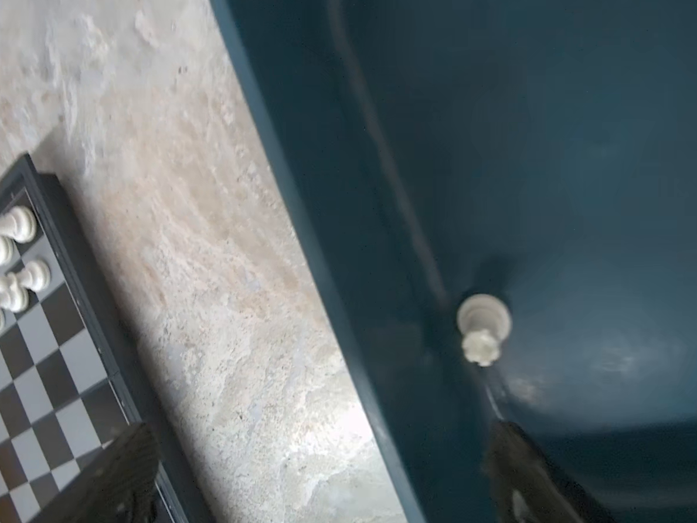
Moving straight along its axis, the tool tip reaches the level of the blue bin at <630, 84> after 0.066 m.
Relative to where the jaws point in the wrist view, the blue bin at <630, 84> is 0.067 m up.
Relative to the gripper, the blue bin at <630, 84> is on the right.
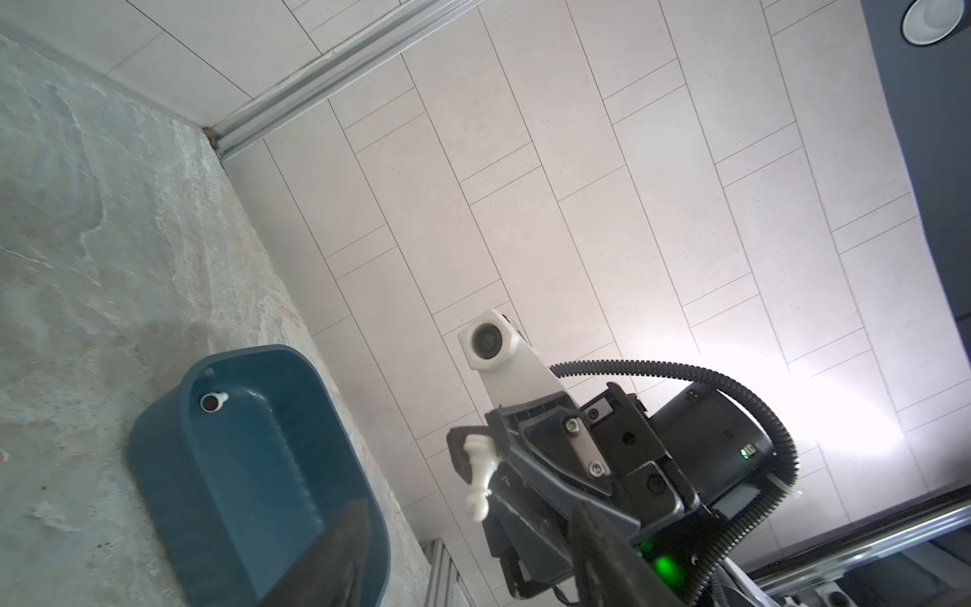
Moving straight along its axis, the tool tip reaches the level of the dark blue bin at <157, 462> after 0.103 m.
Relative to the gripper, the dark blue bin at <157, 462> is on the left.
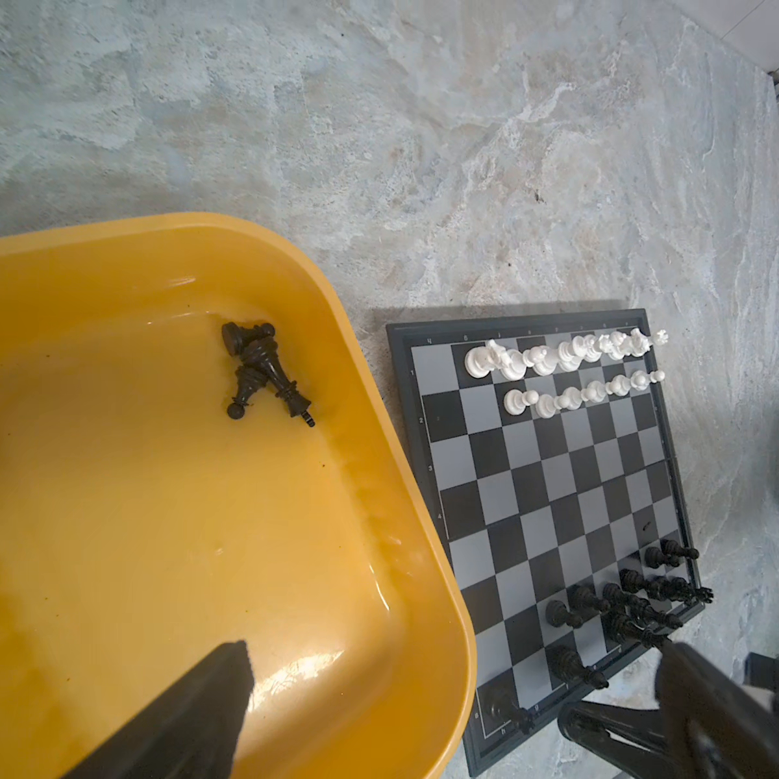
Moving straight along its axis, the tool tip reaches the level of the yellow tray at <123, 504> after 0.100 m.
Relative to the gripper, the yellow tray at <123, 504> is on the left.
